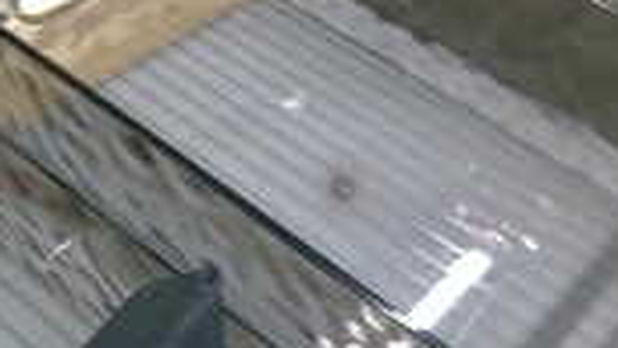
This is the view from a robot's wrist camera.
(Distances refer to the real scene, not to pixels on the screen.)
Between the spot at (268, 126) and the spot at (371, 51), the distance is 6.7 cm.
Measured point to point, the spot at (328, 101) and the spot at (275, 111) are 2.3 cm apart.
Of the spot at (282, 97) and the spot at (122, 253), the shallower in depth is the spot at (122, 253).
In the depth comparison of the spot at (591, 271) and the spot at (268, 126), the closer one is the spot at (591, 271).
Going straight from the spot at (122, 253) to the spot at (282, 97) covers 15.3 cm.
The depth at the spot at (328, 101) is 33.5 cm.
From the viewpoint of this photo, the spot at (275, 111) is 33.0 cm away.
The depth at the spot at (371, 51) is 35.9 cm.
